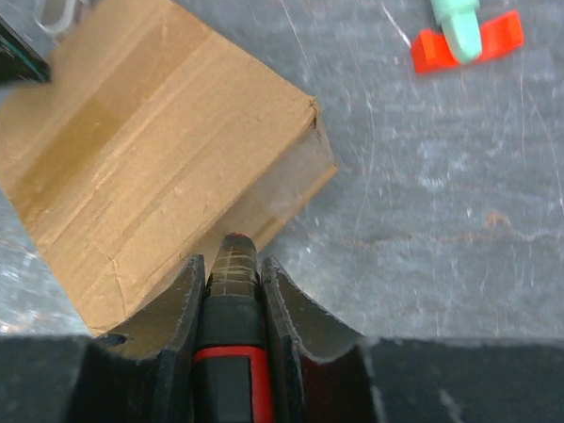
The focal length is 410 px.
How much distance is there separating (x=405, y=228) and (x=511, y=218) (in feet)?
0.28

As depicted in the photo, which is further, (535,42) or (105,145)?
(535,42)

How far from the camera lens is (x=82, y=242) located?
8.43 inches

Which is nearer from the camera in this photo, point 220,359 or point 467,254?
point 220,359

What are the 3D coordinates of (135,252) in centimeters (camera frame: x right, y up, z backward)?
(-7.7, -2.1, -20.5)

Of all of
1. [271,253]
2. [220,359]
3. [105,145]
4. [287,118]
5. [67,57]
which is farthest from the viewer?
[271,253]

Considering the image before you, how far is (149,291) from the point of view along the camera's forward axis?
0.655 feet

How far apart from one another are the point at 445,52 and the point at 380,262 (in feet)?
0.58

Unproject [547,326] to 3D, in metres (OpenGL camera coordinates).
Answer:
(0.209, -0.091, -0.342)

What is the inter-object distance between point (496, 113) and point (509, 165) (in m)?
0.04

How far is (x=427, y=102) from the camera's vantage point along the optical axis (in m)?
0.35

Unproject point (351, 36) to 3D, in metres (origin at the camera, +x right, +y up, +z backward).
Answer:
(0.058, 0.149, -0.354)

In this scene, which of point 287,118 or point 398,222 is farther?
point 398,222

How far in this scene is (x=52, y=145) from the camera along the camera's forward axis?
9.59 inches

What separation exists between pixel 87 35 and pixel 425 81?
266mm

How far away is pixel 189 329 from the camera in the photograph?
83mm

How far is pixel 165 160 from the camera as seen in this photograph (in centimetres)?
21.6

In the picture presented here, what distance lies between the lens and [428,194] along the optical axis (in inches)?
13.64

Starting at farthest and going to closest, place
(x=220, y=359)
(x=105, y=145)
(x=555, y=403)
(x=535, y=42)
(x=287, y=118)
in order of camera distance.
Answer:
1. (x=535, y=42)
2. (x=105, y=145)
3. (x=287, y=118)
4. (x=220, y=359)
5. (x=555, y=403)

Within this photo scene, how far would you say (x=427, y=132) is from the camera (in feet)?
1.15

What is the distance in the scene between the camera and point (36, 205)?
0.759 ft

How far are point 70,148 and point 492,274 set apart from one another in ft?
1.08

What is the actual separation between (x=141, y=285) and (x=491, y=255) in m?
0.28
